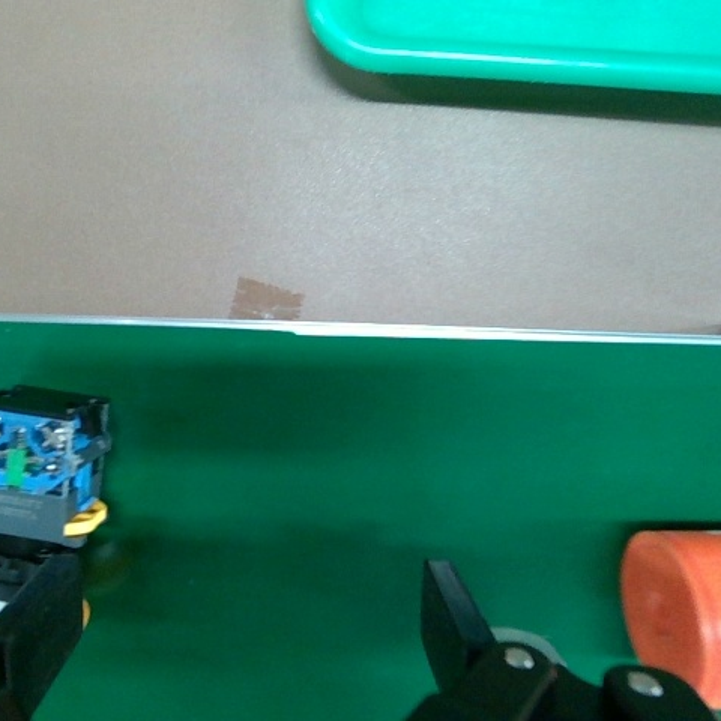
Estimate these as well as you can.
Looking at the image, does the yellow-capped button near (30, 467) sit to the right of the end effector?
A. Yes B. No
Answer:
B
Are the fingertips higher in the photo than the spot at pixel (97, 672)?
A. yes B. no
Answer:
A
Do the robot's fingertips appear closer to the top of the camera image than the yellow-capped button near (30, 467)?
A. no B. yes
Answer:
A
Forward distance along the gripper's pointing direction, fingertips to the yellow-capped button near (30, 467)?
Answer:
11 millimeters
